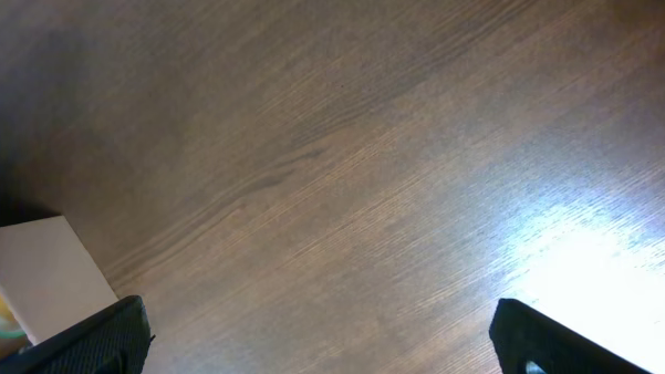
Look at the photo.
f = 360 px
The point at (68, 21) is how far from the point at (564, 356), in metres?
0.493m
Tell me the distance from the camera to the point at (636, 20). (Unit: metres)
0.325m
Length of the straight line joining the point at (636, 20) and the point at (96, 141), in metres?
0.541m
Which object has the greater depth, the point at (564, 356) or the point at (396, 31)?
The point at (396, 31)
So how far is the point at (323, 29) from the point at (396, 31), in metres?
0.071m
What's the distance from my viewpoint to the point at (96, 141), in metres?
0.380m
